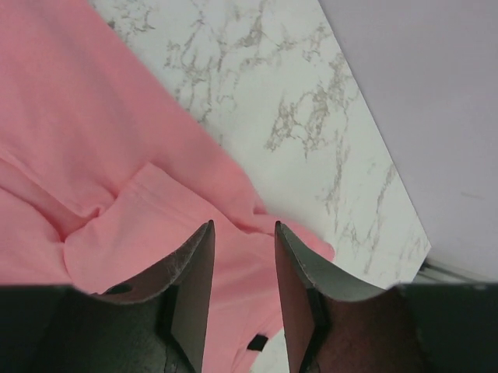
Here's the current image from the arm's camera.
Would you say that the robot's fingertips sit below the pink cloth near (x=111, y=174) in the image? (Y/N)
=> Y.
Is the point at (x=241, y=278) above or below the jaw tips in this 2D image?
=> Below.
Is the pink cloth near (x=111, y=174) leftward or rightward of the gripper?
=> Left.
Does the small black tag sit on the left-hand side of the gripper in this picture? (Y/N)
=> N.
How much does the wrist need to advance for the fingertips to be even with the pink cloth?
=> 6.1 centimeters.
